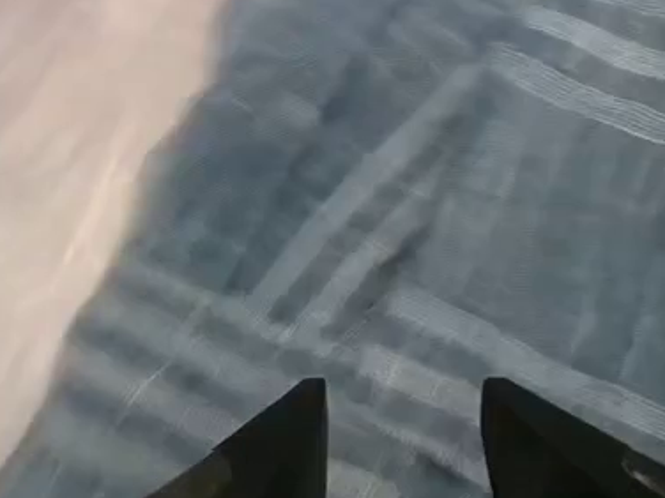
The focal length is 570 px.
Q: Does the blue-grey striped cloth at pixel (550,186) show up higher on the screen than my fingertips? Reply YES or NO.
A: YES.
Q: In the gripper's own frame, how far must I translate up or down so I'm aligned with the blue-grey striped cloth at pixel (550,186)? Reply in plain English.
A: The TCP, moving up or down in the gripper frame to center on the blue-grey striped cloth at pixel (550,186), needs to go 34 millimetres up.
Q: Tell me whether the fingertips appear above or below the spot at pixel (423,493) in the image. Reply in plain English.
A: In the image, the fingertips are above the spot at pixel (423,493).
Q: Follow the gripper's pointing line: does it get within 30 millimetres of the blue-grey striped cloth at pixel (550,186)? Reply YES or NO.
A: NO.
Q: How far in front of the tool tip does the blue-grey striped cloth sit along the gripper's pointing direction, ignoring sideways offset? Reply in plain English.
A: For the fingertips to be even with the blue-grey striped cloth, the arm must advance 59 millimetres.
